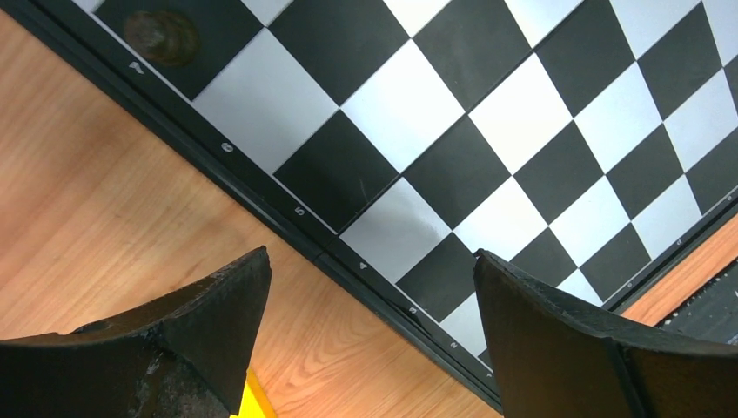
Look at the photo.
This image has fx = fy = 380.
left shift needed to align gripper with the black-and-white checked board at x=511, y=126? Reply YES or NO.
NO.
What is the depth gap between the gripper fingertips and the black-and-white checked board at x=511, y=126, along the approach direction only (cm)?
Approximately 4.5 centimeters.
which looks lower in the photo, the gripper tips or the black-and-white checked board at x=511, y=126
The gripper tips.
